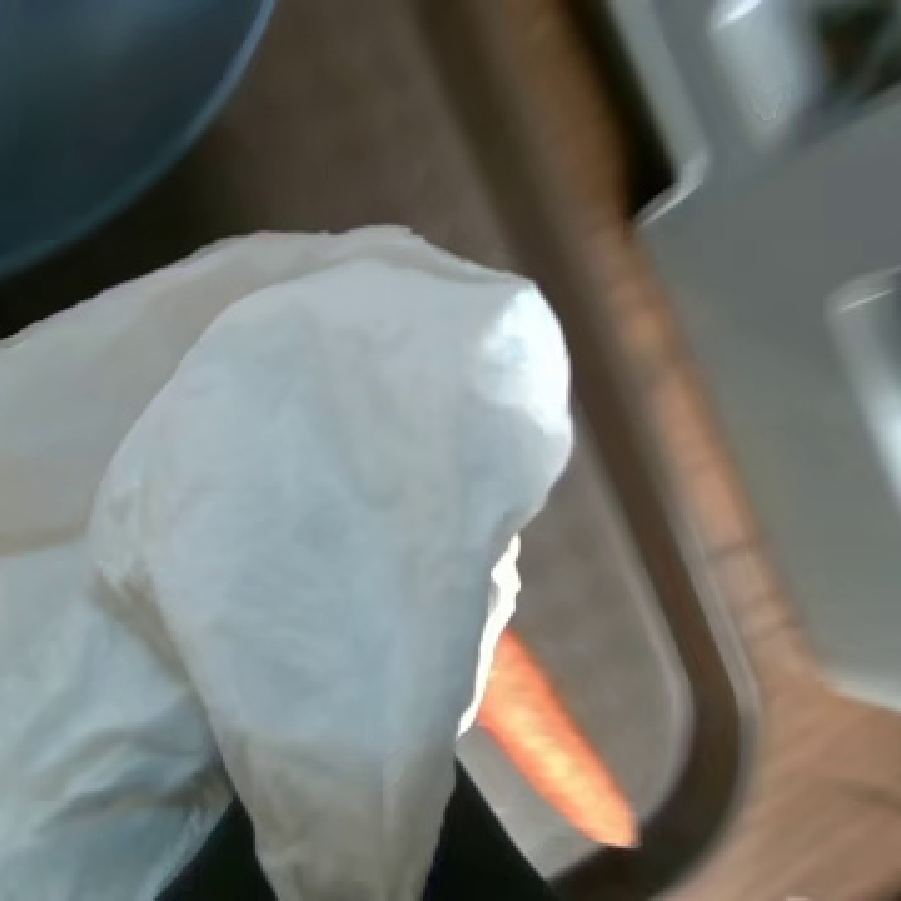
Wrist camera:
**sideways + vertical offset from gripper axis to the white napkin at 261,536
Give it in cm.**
left 0.9 and up 2.2

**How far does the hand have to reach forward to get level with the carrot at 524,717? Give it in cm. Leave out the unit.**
8.5

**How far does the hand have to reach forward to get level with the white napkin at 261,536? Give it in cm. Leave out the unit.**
1.0

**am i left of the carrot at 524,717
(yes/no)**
Yes

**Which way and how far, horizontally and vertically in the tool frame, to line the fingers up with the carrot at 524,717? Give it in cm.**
right 4.5 and down 7.9

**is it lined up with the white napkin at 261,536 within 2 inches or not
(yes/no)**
Yes

